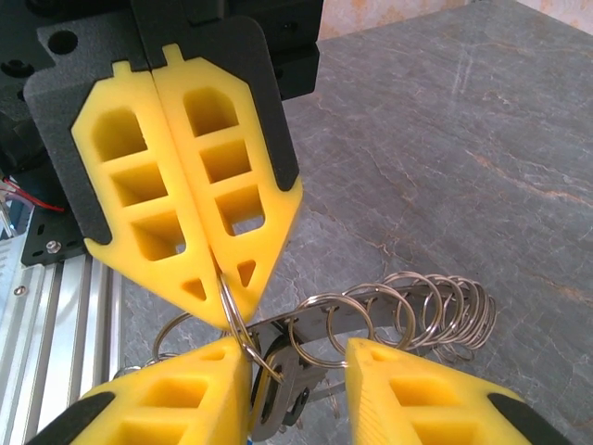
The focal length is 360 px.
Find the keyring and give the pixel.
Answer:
[422, 302]

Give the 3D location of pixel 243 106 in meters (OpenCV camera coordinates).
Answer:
(-0.013, -0.026, 0.084)

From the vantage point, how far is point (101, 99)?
0.261ft

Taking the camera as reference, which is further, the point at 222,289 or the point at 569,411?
the point at 569,411

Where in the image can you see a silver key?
(283, 413)

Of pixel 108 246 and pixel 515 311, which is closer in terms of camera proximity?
pixel 108 246

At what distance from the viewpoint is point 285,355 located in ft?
0.337

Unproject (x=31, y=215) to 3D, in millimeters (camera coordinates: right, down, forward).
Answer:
(-307, -4, 409)

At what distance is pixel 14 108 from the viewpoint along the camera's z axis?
0.102 meters

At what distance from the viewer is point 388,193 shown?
380mm

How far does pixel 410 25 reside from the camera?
636 millimetres

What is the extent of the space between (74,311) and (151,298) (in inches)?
2.89

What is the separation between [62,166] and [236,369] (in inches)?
2.30

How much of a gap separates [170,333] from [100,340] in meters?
0.063

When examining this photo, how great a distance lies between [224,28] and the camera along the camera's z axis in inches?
3.24

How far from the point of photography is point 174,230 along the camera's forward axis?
0.093m

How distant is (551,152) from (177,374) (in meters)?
0.451

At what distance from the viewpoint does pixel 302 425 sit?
0.248 metres

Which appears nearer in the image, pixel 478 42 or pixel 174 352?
pixel 174 352
